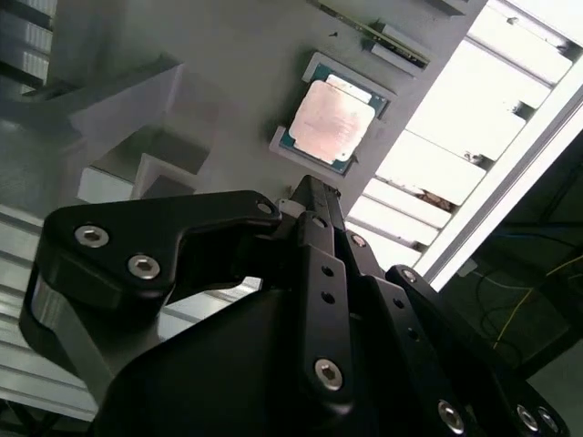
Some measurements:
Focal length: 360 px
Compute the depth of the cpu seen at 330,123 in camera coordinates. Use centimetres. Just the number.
21.8

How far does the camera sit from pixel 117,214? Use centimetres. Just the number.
8.2

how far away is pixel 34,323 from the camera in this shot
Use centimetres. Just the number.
7.8

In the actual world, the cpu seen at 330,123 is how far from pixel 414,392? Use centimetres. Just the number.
17.5

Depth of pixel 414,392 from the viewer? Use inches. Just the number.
2.7

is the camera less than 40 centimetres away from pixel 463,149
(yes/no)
yes

